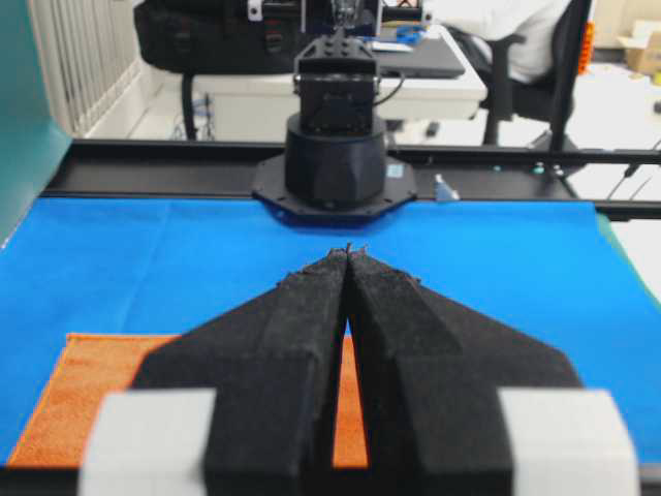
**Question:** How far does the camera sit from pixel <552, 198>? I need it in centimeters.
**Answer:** 85.5 centimeters.

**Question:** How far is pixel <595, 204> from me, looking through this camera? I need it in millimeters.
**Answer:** 838 millimeters.

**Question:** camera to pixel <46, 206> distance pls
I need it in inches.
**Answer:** 32.5 inches.

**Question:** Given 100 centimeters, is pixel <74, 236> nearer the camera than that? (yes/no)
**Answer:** Yes.

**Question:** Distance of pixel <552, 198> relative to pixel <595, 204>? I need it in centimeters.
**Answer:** 5.3 centimeters.

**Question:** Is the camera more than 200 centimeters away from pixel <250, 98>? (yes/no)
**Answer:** No.

